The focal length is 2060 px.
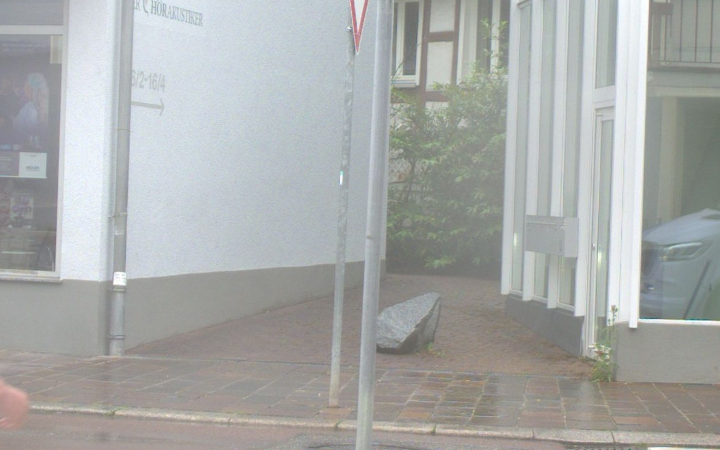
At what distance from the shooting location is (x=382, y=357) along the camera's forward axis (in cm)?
1726

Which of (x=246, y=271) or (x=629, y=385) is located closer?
(x=629, y=385)

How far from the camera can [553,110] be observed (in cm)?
1990

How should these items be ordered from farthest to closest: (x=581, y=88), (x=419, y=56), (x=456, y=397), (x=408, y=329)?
(x=419, y=56)
(x=581, y=88)
(x=408, y=329)
(x=456, y=397)

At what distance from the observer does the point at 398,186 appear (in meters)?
24.7

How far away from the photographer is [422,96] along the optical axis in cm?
2668

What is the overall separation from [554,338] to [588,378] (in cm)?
259

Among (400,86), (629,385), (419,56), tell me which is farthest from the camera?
(419,56)

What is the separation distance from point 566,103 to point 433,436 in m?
7.32

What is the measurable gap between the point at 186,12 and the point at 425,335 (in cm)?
347

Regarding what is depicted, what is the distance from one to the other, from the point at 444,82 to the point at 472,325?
31.8 ft

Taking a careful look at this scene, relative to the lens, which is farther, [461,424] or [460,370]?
[460,370]

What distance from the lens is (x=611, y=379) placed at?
16.2m

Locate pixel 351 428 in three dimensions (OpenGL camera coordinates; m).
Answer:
(-0.06, -1.31, -13.45)

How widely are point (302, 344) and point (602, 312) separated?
260 centimetres

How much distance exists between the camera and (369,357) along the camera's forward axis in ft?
56.6

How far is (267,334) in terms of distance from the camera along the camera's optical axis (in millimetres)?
18697

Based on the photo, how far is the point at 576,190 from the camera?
61.3 ft

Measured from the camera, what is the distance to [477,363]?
17083 mm

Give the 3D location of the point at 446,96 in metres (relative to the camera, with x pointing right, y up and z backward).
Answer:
(1.23, 1.81, -29.25)

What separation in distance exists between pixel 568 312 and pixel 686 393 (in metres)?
2.93

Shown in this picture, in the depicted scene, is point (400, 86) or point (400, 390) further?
point (400, 86)

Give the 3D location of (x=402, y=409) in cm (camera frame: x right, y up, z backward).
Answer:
(30, -128, -1444)
